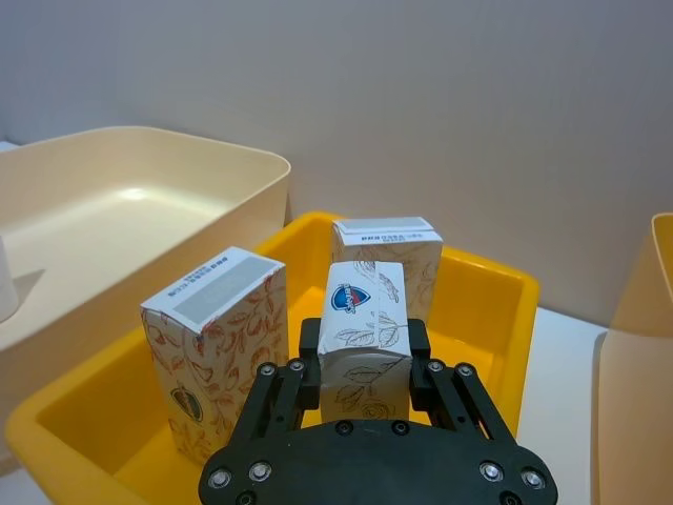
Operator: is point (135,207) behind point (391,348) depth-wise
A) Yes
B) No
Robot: A) Yes
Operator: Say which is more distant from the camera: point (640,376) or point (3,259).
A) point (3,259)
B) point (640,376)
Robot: A) point (3,259)
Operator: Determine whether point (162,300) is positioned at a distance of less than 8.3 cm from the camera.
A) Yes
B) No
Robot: B) No
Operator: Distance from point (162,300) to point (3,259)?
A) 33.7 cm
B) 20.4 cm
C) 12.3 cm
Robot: B) 20.4 cm
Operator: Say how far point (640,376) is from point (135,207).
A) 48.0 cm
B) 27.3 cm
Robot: A) 48.0 cm
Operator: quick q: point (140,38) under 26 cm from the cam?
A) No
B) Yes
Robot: A) No
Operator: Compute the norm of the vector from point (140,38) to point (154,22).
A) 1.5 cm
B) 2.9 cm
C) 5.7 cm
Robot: B) 2.9 cm
